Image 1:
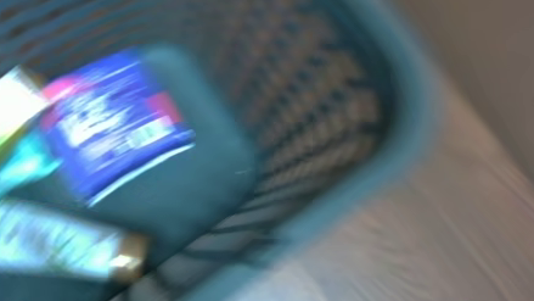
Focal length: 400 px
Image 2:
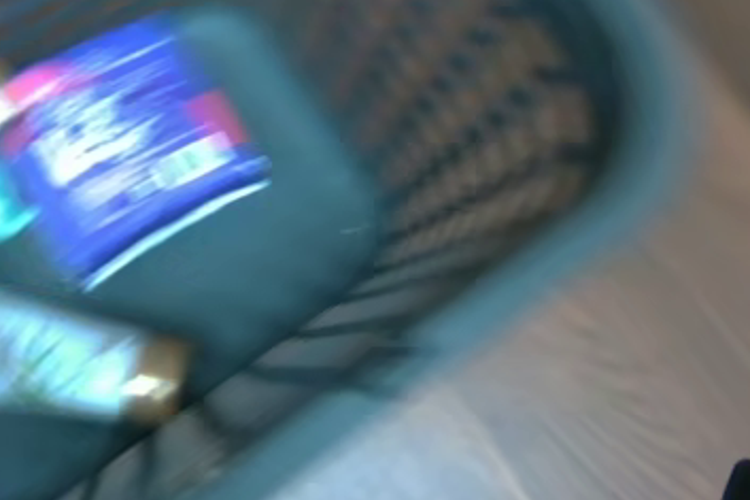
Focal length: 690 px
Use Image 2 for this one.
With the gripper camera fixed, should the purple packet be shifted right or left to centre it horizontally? Right
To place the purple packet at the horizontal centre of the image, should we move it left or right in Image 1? Right
